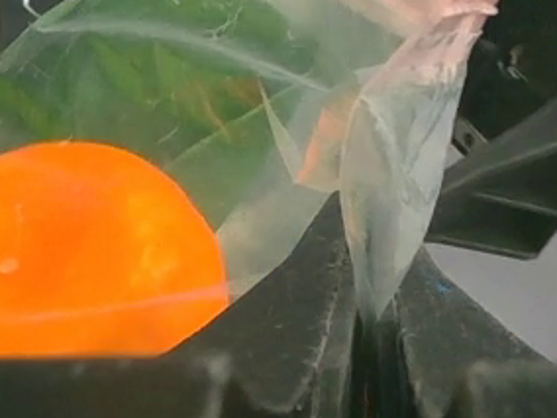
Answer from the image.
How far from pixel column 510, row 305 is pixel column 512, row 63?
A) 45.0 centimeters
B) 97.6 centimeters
A
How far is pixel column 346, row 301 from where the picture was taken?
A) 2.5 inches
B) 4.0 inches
B
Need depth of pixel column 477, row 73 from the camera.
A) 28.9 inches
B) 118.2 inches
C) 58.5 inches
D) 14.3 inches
D
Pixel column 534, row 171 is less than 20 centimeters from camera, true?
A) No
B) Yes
A
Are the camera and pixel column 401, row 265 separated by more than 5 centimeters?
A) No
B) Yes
B
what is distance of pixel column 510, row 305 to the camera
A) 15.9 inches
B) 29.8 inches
B
